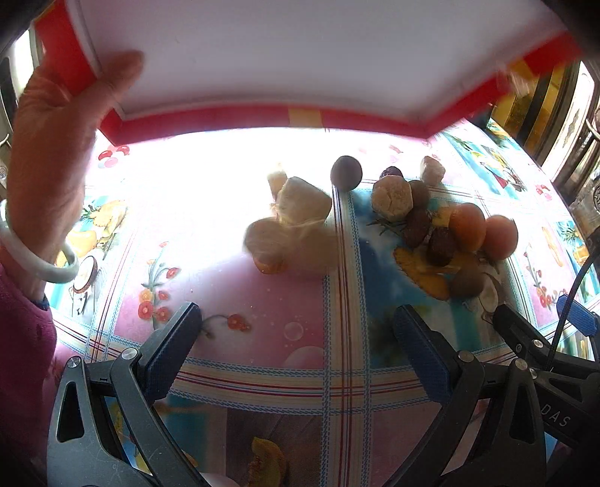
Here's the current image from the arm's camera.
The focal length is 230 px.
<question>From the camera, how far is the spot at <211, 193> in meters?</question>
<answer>0.165 m.</answer>
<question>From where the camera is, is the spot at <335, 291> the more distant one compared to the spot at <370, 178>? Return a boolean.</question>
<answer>False</answer>
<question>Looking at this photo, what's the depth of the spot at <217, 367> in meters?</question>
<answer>0.097 m.</answer>
